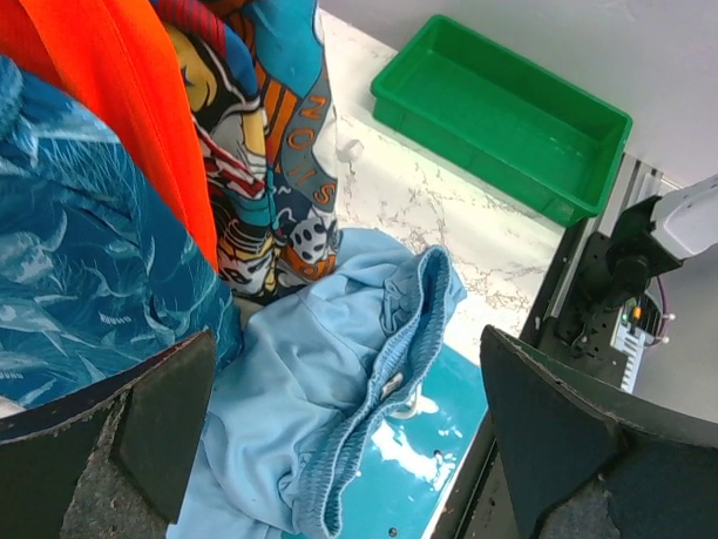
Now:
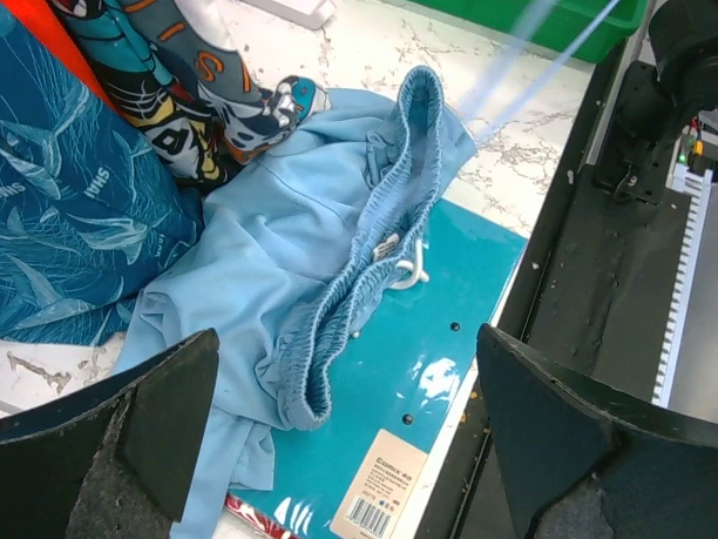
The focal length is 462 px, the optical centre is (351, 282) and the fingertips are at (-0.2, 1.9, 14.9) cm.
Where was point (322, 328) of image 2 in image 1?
[339, 456]
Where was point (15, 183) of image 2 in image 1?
[126, 317]
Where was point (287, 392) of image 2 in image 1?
[303, 506]
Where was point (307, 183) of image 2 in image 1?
[336, 324]
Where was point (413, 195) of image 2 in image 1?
[417, 342]
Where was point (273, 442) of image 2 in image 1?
out of view
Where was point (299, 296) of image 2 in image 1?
[321, 424]
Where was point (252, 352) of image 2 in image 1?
[279, 469]
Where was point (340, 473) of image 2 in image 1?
out of view
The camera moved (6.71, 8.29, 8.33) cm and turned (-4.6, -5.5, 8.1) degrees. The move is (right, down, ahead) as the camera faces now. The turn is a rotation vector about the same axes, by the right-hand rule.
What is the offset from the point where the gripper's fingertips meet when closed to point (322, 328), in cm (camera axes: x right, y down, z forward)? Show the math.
Match in image 1: (339, 456)
Lens distortion: small
With the camera's turn undone = (339, 456) rotated by (4.6, 5.5, -8.1) degrees = (405, 412)
Shift in y = 412 - 328 = 84 px
Pixels from centre = 412 - 282 = 130 px
Depth = (focal length × move down - pixels from centre × move ahead) / shift = (462 × 8.29 - 130 × 8.33) / 84 = (3829.98 - 1082.9) / 84 = 2747.08 / 84 = 32.7 cm
Right of the camera = (x - centre x) × depth / focal length = (322 - 351) × 32.7 / 462 = -2.1 cm
Down from the camera = (y - centre y) × depth / focal length = (328 - 282) × 32.7 / 462 = 3.3 cm
From the fingertips = (right, down, depth) - fingertips = (-2.1, 3.3, 32.7) - (-0.2, 1.9, 14.9) = (-1.9, 1.4, 17.8) cm
Would the fingertips close on that exact spot? no
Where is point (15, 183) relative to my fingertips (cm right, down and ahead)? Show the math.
Match in image 1: (126, 317)
Lens distortion: small
With the camera's turn undone = (126, 317) rotated by (4.6, 5.5, -8.1) degrees = (184, 306)
Shift in x = 184 - 15 = 169 px
Pixels from centre = 184 - 351 = -167 px
Depth = (focal length × move right - pixels from centre × move ahead) / shift = (462 × 6.71 - (-167) × 8.33) / 169 = (3100.02 - (-1391.11)) / 169 = 4491.13 / 169 = 26.6 cm
Right of the camera ≈ -19.6 cm
Down from the camera ≈ -5.7 cm
From the fingertips = (right, down, depth) - fingertips = (-19.6, -5.7, 26.6) - (-0.2, 1.9, 14.9) = (-19.4, -7.6, 11.7) cm
Would the fingertips close on that exact spot? no
